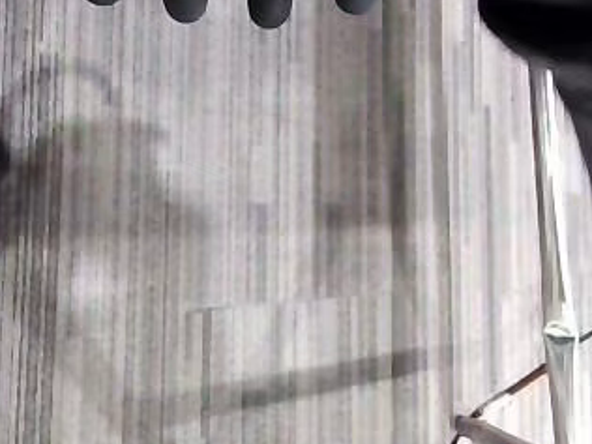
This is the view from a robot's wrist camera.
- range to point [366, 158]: 30.5 inches
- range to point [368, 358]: 30.9 inches
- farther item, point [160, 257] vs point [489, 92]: point [489, 92]
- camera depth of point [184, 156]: 25.3 inches
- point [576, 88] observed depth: 3.2 inches
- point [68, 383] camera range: 23.4 inches
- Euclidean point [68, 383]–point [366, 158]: 17.7 inches
